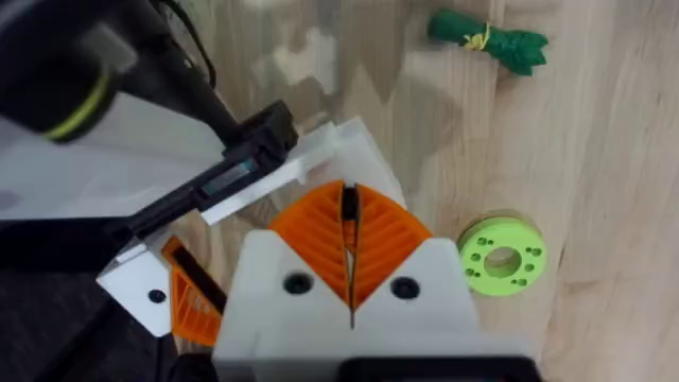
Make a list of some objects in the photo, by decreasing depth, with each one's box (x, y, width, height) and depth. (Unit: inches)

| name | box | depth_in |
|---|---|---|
| lime green plastic ring | [459, 218, 87, 78] | 15.4 |
| green bundled cloth | [428, 10, 121, 66] | 12.6 |

